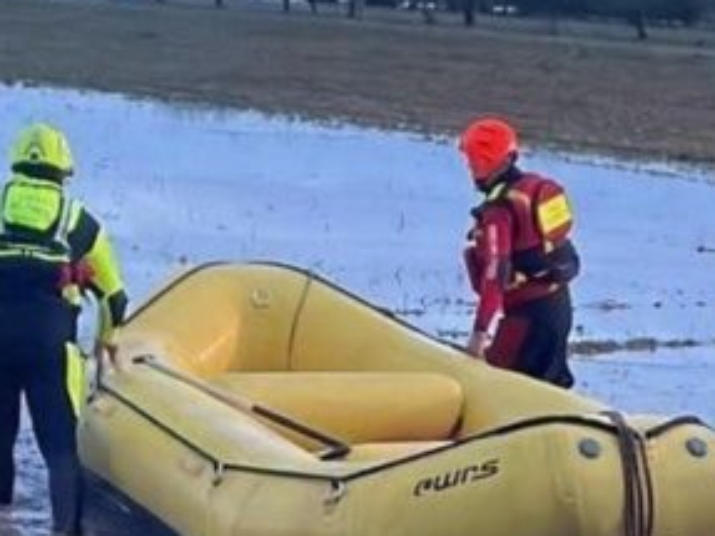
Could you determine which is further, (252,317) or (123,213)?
(123,213)

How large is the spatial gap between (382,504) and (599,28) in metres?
53.3

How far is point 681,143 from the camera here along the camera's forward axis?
3092cm

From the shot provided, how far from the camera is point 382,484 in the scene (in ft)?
26.0

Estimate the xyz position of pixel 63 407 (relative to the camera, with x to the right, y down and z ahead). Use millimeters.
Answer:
(-1144, 545, 9607)

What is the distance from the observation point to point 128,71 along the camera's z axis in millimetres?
41440

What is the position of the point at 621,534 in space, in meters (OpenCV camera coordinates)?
(0.83, 0.84, 7.66)

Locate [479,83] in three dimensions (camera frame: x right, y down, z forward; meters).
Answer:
(1.99, -3.01, 39.78)

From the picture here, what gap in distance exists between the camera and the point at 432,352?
35.4ft

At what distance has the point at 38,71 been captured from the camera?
41.1 m

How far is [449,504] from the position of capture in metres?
7.75

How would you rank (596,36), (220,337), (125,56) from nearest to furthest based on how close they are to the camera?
(220,337), (125,56), (596,36)

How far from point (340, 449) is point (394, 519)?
5.01ft

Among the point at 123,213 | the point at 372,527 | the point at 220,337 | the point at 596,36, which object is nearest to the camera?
the point at 372,527

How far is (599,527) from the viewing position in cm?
764

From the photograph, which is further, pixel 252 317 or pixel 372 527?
pixel 252 317

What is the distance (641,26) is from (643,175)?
3064 centimetres

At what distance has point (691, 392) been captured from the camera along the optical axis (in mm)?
12781

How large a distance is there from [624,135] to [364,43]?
18.4 meters

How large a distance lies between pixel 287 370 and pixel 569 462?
3940mm

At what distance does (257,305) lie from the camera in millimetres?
11465

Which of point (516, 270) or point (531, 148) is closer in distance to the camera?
point (516, 270)

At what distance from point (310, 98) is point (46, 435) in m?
27.2
